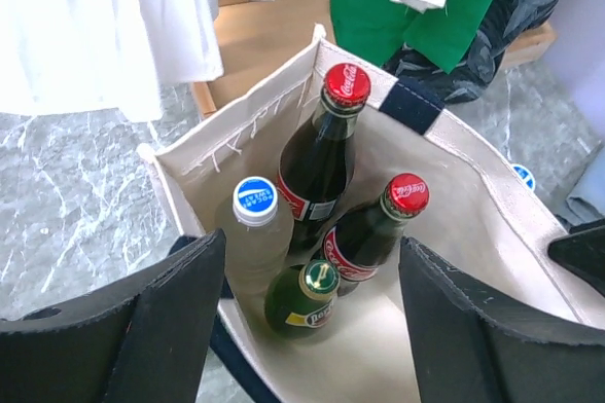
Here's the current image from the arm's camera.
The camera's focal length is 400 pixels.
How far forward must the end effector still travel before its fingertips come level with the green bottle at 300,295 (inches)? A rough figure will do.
Approximately 2 inches.
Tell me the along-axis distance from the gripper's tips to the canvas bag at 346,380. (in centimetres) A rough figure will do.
4 centimetres or so.
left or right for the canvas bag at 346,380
right
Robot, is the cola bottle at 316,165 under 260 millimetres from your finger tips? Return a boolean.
true
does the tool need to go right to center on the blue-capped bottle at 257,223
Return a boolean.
false
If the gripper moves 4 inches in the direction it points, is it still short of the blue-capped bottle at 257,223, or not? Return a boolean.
false
